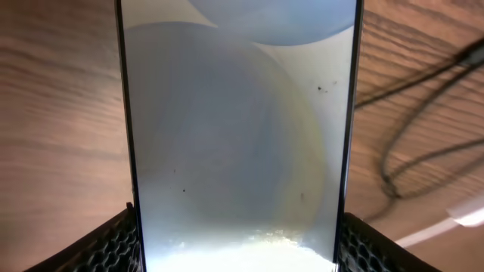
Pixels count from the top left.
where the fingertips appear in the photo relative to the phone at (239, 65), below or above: Below.
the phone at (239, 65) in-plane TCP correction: Left: 0 centimetres; up: 6 centimetres.
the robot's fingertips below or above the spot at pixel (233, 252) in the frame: Above.
